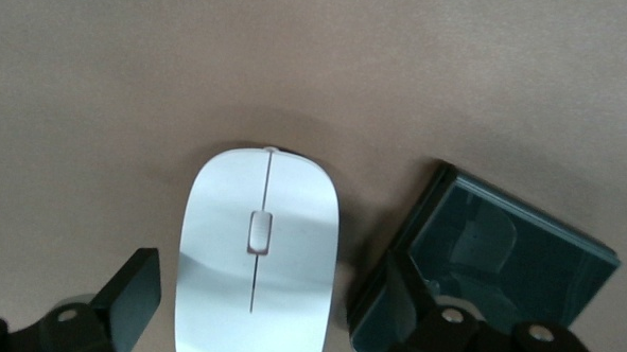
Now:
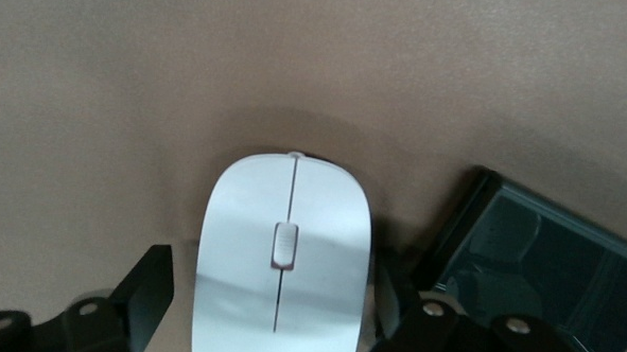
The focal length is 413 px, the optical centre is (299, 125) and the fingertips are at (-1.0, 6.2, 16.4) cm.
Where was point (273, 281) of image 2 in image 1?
[249, 265]
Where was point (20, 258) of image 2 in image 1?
[13, 248]
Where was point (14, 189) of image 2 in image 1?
[7, 183]
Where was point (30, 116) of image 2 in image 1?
[23, 114]
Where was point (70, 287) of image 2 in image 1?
[60, 276]
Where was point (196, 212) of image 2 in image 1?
[179, 203]
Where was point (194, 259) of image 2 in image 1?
[177, 245]
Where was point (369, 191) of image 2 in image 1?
[338, 183]
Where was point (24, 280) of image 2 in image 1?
[16, 269]
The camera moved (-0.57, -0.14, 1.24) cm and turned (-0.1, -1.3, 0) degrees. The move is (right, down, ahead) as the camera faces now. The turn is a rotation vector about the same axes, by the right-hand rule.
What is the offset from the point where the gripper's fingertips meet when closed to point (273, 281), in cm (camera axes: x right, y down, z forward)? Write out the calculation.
In image 1: (249, 265)
Lens distortion: small
Corrected for the turn = (249, 265) rotated by (0.1, 1.3, 0) degrees = (259, 264)
Disparity in y = 264 - 281 = -17 px
Pixels from centre = 264 - 125 = 139 px
Depth = (focal length * move down - pixels from centre * move ahead) / disparity = (413 * (-0.14) - 139 * 1.24) / (-17) = (-57.82 - 172.36) / (-17) = -230.18 / (-17) = 13.5 cm
Right of the camera = (x - centre x) * depth / focal length = (273 - 299) * 13.5 / 413 = -0.8 cm
Down from the camera = (y - centre y) * depth / focal length = (281 - 125) * 13.5 / 413 = 5.1 cm
From the fingertips = (right, down, depth) - fingertips = (-0.8, 5.1, 13.5) - (-1.0, 6.2, 16.4) = (0.2, -1.1, -2.9) cm
Between the fingers? maybe
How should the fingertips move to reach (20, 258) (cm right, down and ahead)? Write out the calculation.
In image 1: (13, 248)
Lens distortion: small
Corrected for the turn = (13, 248) rotated by (0.1, 1.3, 0) degrees = (27, 245)
Disparity in y = 245 - 258 = -13 px
Pixels from centre = 245 - 125 = 120 px
Depth = (focal length * move down - pixels from centre * move ahead) / disparity = (413 * (-0.14) - 120 * 1.24) / (-13) = (-57.82 - 148.8) / (-13) = -206.62 / (-13) = 15.9 cm
Right of the camera ≈ -10.9 cm
Down from the camera ≈ 5.2 cm
From the fingertips = (right, down, depth) - fingertips = (-10.9, 5.2, 15.9) - (-1.0, 6.2, 16.4) = (-9.9, -1.0, -0.5) cm
Between the fingers? no
